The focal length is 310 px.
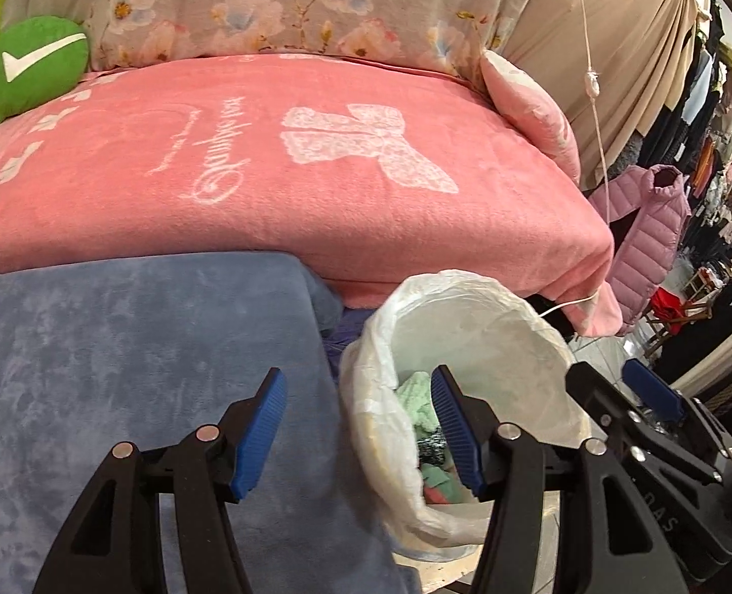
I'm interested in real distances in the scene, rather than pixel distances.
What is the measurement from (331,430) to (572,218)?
53.7cm

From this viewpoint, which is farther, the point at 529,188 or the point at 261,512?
the point at 529,188

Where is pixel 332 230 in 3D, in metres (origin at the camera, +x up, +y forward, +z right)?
(0.068, 0.313, -0.034)

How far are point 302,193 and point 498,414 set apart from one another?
14.33 inches

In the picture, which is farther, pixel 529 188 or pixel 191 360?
pixel 529 188

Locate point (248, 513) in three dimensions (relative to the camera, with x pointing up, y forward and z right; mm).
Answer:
(-147, 161, -77)

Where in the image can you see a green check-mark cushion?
(36, 68)

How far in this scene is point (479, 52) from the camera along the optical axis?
2.280 ft

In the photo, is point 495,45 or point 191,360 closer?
point 191,360

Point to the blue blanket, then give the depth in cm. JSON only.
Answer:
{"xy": [129, 366], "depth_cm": 19.3}

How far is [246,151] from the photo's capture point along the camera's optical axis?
1.004 ft

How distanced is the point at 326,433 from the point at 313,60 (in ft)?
2.666

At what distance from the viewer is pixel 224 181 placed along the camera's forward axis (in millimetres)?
268

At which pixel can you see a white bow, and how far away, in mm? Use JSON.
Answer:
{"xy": [321, 146], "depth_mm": 352}

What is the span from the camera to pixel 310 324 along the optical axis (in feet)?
0.920

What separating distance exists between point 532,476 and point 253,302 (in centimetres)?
25.5

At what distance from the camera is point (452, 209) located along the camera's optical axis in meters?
0.354

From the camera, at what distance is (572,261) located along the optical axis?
508 mm

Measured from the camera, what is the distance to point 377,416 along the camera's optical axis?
19.8 centimetres

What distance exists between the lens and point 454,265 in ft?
1.388
